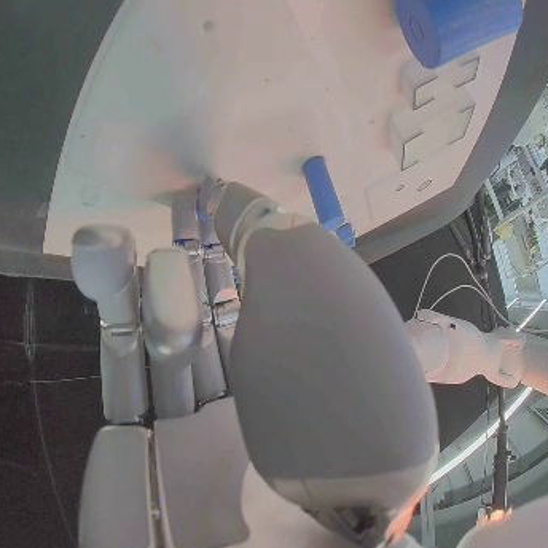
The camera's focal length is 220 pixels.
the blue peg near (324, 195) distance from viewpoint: 5.0 inches
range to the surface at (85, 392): 18.7 inches
